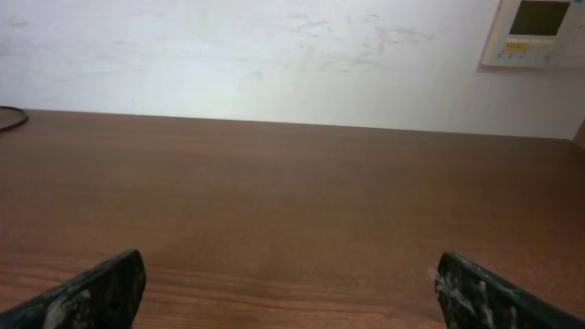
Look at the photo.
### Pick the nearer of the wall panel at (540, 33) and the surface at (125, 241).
surface at (125, 241)

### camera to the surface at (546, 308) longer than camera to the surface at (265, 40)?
no

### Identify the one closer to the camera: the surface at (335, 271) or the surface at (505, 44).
surface at (335, 271)

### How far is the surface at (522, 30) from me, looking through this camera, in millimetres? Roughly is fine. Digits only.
529

